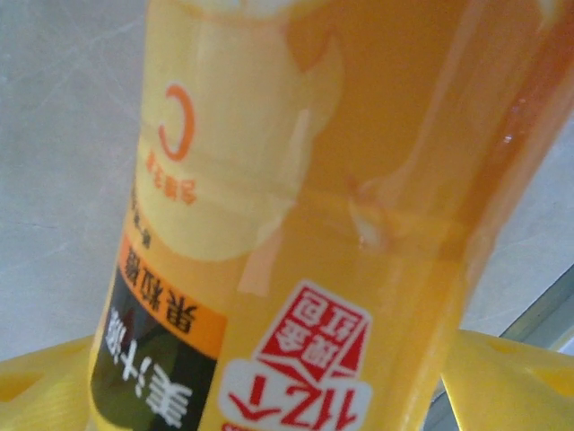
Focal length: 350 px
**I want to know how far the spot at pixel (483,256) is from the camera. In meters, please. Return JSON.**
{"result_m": 0.096}

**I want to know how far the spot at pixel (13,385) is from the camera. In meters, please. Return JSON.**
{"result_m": 0.070}

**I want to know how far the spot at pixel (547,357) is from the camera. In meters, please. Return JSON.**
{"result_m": 0.072}

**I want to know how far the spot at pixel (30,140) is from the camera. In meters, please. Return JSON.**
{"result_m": 0.089}

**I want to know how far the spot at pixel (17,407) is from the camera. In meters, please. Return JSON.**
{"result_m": 0.057}

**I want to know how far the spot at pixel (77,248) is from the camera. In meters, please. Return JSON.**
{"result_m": 0.099}

